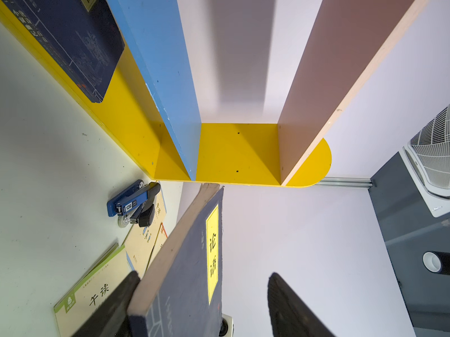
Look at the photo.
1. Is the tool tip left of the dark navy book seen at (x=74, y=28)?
Nope
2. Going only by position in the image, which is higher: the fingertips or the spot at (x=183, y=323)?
The fingertips
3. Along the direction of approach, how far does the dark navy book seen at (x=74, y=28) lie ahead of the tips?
Around 10.2 inches
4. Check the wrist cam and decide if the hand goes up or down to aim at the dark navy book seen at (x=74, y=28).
Up
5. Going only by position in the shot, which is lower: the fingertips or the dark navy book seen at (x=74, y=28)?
The fingertips
